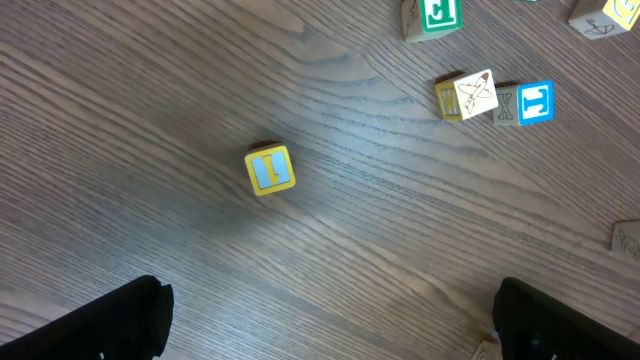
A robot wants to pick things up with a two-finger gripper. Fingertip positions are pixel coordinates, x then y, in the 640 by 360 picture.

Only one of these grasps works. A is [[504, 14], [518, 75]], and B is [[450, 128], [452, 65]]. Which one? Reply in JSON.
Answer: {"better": "B", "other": "misses"}

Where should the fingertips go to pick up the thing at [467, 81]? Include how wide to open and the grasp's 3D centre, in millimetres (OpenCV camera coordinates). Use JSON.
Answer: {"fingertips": [[452, 54], [460, 137]], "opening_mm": 65, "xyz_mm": [108, -67, 260]}

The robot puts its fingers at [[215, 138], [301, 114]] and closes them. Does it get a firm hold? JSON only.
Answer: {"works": false, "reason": "slips"}

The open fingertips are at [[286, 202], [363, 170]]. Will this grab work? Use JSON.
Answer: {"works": false, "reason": "misses"}

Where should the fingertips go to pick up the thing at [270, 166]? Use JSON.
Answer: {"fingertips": [[237, 174], [303, 156]]}

